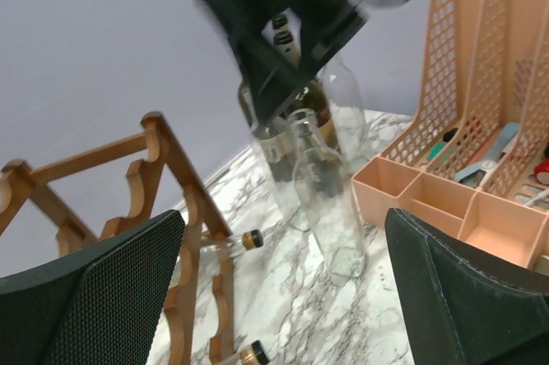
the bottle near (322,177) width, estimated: 6.1 centimeters.
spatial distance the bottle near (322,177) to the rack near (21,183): 40.9 centimeters.
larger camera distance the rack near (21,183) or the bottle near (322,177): The rack.
